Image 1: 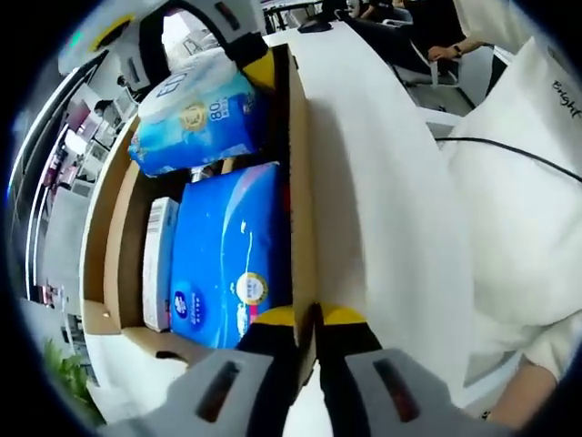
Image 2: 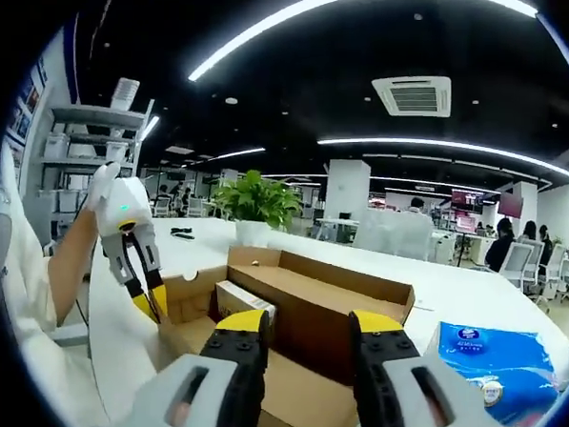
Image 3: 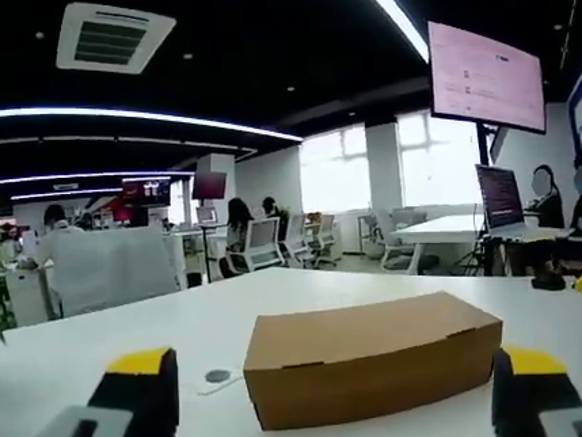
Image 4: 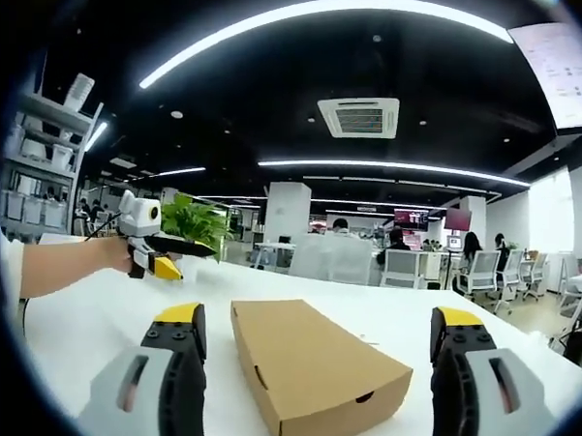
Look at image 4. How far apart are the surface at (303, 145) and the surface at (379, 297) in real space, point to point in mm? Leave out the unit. 3254
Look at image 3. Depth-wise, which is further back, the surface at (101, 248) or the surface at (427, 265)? surface at (427, 265)
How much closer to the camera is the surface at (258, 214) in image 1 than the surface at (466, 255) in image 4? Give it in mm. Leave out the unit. 1811
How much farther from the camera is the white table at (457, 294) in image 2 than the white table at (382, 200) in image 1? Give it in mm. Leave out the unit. 234
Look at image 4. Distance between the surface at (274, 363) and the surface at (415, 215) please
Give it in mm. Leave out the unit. 3431
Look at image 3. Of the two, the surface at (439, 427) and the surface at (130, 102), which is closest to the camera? surface at (439, 427)
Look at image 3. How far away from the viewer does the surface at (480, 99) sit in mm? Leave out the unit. 775
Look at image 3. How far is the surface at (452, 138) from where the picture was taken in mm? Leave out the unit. 4284
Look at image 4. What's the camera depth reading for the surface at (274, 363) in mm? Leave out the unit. 178
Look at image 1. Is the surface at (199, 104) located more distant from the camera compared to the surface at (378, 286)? no
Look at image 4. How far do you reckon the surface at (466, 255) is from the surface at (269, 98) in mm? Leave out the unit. 3386
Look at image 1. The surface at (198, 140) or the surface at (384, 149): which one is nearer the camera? surface at (198, 140)
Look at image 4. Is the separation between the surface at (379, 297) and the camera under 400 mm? no
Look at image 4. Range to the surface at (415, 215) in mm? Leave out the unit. 2907
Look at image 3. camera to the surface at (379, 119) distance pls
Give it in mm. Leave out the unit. 5086
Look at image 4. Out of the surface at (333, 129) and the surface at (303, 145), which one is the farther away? surface at (303, 145)
